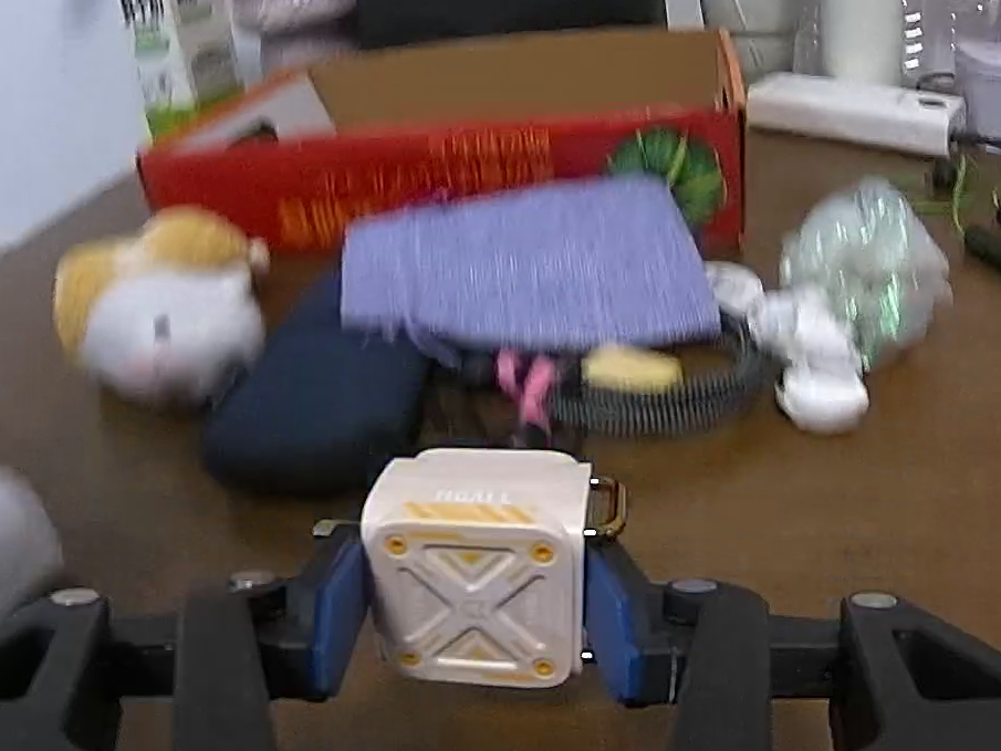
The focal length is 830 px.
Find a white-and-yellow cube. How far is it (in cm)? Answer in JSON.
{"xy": [473, 575], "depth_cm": 12.8}
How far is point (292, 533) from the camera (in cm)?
25.1
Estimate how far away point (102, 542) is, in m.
0.258
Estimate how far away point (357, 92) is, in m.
0.611
